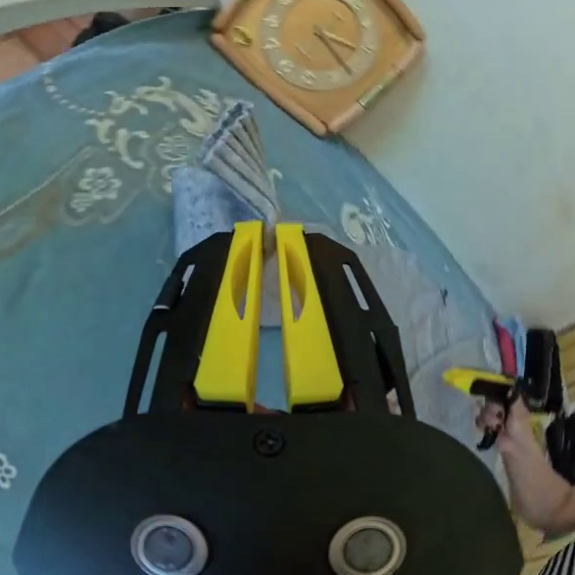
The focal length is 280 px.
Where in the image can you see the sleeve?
[225, 186]

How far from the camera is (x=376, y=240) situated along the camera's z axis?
1.442 ft

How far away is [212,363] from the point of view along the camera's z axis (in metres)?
0.071

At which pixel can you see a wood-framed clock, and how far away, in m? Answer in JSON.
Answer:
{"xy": [320, 31], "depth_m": 0.335}

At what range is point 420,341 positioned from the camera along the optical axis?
15.49 inches

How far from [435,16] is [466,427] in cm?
76.8

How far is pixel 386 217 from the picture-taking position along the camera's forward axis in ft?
1.668

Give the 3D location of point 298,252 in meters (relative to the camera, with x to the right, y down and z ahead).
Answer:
(0.004, -0.013, 0.104)

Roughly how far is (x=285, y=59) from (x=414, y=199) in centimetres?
46.8

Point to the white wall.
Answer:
[540,12]

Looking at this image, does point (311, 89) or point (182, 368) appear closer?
point (182, 368)

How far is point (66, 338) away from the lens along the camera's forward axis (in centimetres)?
12.7

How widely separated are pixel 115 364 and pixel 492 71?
0.765 m

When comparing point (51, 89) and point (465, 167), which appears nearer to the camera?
point (51, 89)

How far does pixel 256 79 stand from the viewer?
0.368 meters

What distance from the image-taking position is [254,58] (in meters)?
0.354

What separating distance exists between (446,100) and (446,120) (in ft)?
0.158

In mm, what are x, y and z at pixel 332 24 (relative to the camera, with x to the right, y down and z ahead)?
(89, -441, 326)

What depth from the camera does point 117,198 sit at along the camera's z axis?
17.1cm

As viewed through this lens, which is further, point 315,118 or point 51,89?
point 315,118
